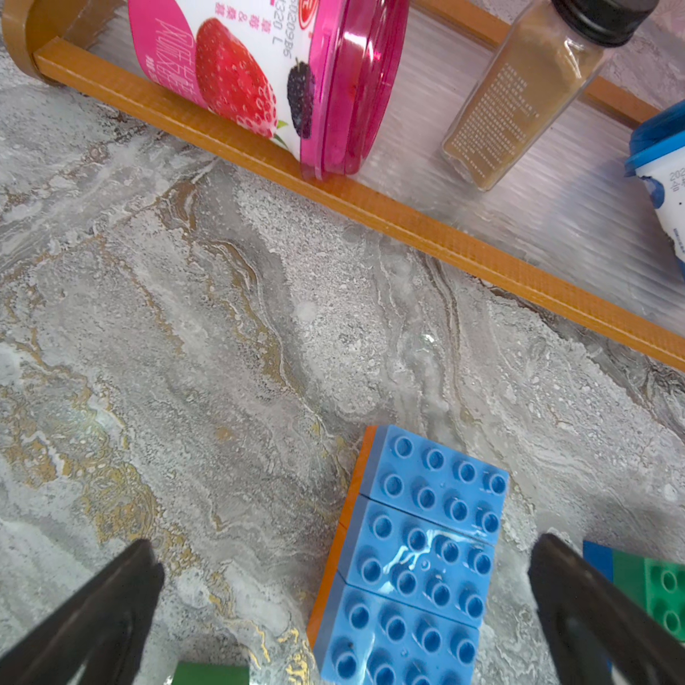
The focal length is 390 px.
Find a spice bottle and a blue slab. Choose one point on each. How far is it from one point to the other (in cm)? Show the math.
Spice bottle: at (553, 51), depth ≈ 16.5 cm
Blue slab: at (409, 560), depth ≈ 16.4 cm
Difference in the image plane ≈ 21.4 cm
Depth difference = 16.5 − 16.4 = 0.1 cm
Distance = √(difference in the image plane² + depth difference²) = √(21.4² + 0.1²) = 21.4 cm
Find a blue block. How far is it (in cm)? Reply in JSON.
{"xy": [424, 479], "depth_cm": 17.3}
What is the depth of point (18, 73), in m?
0.211
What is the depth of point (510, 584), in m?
0.211
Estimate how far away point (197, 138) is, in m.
0.202
